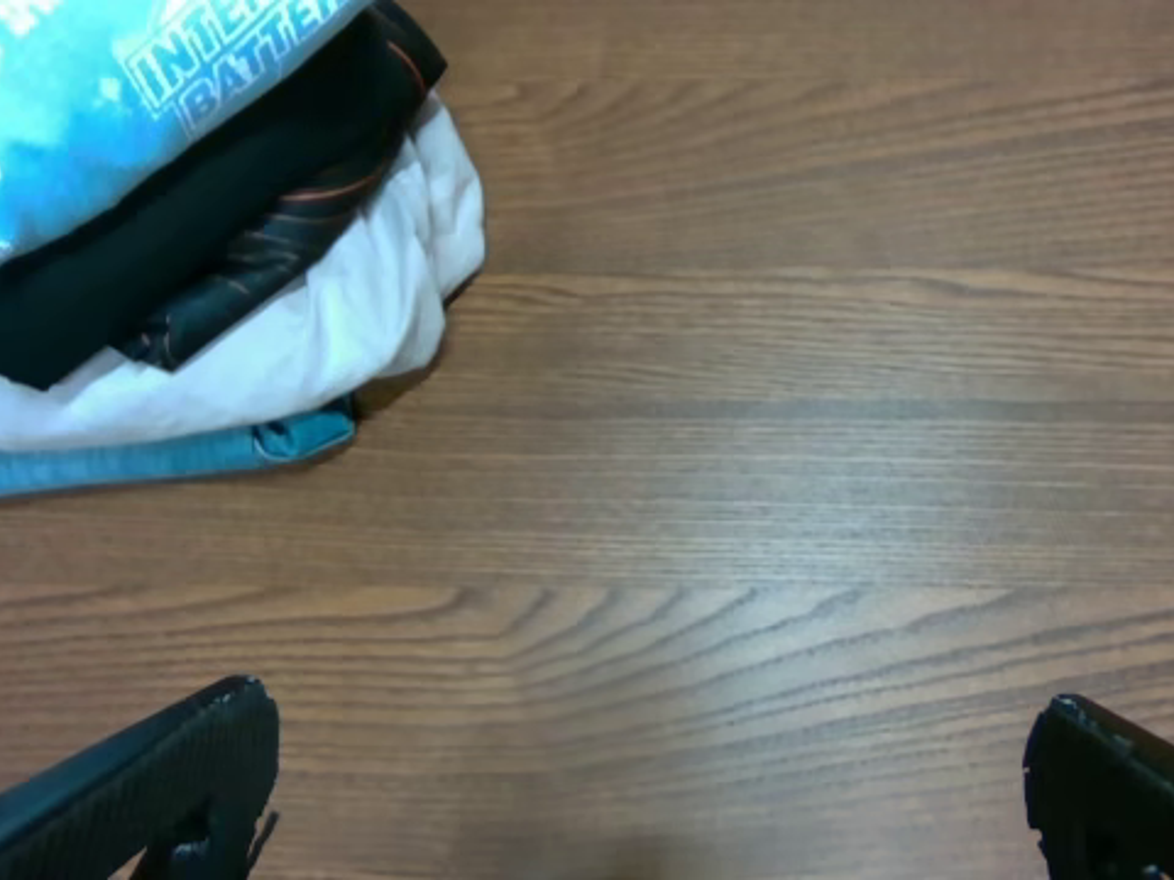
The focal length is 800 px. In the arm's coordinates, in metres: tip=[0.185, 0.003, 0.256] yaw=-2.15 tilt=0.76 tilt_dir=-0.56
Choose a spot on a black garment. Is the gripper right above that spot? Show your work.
Black garment: at (64, 301)
Where the gripper would land: (660, 702)
Offset right in the picture ~ -0.218 m
Offset up in the picture ~ 0.137 m
Picture right, in the arm's axes = (cos(yaw), sin(yaw)) = (cos(-2.15), sin(-2.15)) = (-0.547, -0.837)
Picture up, in the arm's axes = (-sin(yaw), cos(yaw)) = (0.837, -0.547)
Move = offset right * picture right + offset up * picture up = -0.218 * (-0.547, -0.837) + 0.137 * (0.837, -0.547) = (0.234, 0.108) m
Target = tip + move = (0.185, 0.003) + (0.234, 0.108) = (0.419, 0.111) m
Length of the move = sqrt(0.234**2 + 0.108**2) = 0.258 m
Lined up (within 0.02 m)? 0.258 >= 0.02, so no
